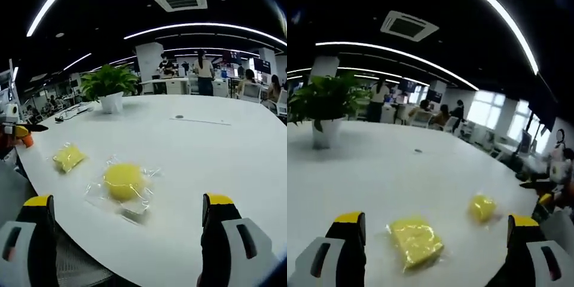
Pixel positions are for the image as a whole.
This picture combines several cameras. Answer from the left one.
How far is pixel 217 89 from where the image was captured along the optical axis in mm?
2395

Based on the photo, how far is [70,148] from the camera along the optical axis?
368mm

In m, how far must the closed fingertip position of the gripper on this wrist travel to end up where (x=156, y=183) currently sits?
0.145

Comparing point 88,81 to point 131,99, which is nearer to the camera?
point 88,81

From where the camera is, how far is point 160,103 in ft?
2.735

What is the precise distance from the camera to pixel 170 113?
635 mm

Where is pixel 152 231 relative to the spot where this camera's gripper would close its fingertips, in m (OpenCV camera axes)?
(0.023, 0.093, 0.043)

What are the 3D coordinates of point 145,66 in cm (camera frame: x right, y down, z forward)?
(20.6, -334.2, 477.1)

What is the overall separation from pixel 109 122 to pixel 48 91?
619.5cm

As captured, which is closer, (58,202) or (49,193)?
(58,202)

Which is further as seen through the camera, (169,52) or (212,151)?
(169,52)

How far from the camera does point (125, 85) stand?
2.426ft

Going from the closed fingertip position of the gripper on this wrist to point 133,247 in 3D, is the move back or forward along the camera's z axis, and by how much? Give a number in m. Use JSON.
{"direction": "forward", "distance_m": 0.020}

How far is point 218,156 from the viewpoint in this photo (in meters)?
0.302

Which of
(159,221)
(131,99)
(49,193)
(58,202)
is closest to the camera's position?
(159,221)

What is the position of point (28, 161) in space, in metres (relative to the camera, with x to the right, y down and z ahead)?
(-0.547, 0.093, 0.411)

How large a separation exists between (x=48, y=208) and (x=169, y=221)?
18.7cm

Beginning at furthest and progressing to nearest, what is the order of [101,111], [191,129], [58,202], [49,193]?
[101,111] → [191,129] → [49,193] → [58,202]

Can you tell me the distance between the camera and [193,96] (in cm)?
93.2

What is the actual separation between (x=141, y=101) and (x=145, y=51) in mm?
5031

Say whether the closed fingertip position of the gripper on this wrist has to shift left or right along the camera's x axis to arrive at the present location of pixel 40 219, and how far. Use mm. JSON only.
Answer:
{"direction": "left", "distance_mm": 64}

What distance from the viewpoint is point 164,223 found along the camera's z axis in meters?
0.183

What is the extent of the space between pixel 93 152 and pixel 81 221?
259 mm

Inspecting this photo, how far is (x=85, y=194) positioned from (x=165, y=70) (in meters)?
4.350

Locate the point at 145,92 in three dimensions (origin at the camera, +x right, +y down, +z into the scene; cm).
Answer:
(11.1, -190.1, 443.0)

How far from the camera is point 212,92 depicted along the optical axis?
2.228 m

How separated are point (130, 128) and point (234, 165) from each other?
0.421 meters
